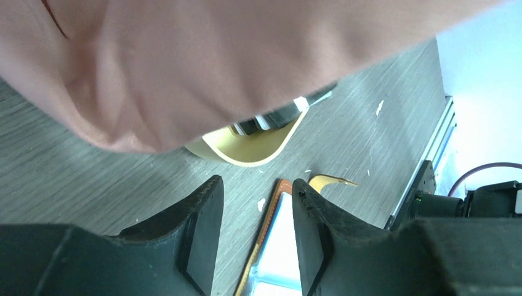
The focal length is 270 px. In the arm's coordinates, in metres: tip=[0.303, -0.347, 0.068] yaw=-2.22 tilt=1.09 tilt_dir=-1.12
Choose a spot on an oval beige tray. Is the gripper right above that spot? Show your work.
Oval beige tray: pixel (240, 149)
Where the gripper would land: (210, 177)
Offset right in the picture: about 0.007 m
Offset up in the picture: about 0.018 m
Picture right, in the arm's axes = (cos(yaw), sin(yaw)) = (cos(-2.22), sin(-2.22)) = (-0.605, -0.797)
Picture up, in the arm's axes = (-sin(yaw), cos(yaw)) = (0.797, -0.605)
Move = offset right * picture right + offset up * picture up = 0.007 * (-0.605, -0.797) + 0.018 * (0.797, -0.605) = (0.010, -0.016) m
Goal = tip + move = (0.303, -0.347) + (0.010, -0.016) = (0.313, -0.363) m
Distance to move = sqrt(0.010^2 + (-0.016)^2) = 0.019 m
Lined up (within 0.02 m)? 0.019 < 0.02, so yes
